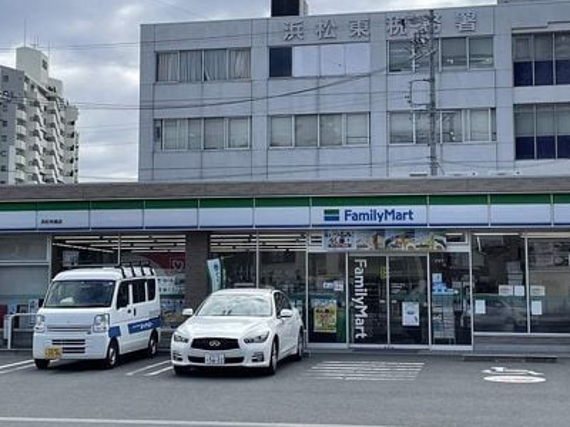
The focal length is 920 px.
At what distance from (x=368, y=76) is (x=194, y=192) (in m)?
21.8

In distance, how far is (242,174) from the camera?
1750 inches

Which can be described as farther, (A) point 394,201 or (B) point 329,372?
(A) point 394,201

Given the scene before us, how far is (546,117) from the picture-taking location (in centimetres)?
4305

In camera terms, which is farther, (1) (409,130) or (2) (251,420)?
(1) (409,130)

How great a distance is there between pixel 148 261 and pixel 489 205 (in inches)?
351

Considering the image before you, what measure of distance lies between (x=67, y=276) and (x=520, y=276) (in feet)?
35.7

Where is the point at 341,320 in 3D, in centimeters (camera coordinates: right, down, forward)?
(140, 267, 2319)

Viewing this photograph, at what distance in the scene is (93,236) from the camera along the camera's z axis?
2485 centimetres

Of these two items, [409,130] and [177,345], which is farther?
[409,130]

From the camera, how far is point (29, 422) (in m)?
11.4

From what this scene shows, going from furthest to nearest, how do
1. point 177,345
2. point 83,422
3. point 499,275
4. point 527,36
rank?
point 527,36 > point 499,275 > point 177,345 > point 83,422

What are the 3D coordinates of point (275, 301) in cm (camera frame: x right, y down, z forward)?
(-19, 176, 1867)

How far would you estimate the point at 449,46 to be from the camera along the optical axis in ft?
144

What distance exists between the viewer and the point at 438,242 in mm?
22941

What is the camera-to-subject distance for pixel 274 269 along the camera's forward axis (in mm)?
23831

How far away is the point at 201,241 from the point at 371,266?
14.5 feet

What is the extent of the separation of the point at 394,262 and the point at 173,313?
5.88 m

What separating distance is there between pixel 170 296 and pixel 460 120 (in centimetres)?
2316

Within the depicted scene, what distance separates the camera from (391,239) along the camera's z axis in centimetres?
2311

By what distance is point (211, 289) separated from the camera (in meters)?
23.4

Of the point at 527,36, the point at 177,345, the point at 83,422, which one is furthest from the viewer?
the point at 527,36

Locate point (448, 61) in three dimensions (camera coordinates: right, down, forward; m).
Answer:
(7.68, -7.15, 43.59)
